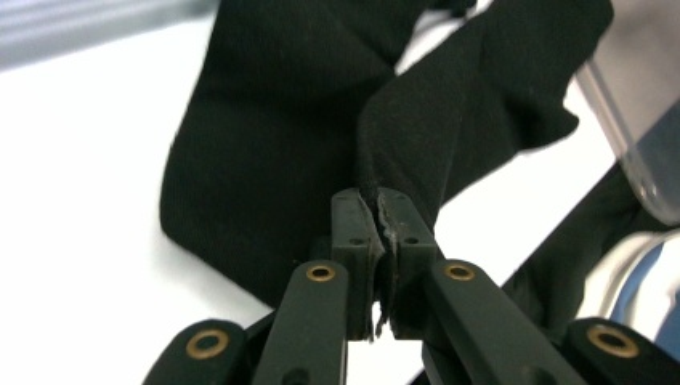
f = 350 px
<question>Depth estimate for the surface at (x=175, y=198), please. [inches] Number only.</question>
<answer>4.7</answer>
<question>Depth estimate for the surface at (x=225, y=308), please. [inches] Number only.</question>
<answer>4.7</answer>
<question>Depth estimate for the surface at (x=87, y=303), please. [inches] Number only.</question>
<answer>4.1</answer>
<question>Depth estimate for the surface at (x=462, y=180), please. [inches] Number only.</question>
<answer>6.7</answer>
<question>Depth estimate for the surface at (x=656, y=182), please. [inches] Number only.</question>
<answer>9.4</answer>
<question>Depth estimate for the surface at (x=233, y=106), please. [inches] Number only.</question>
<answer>4.6</answer>
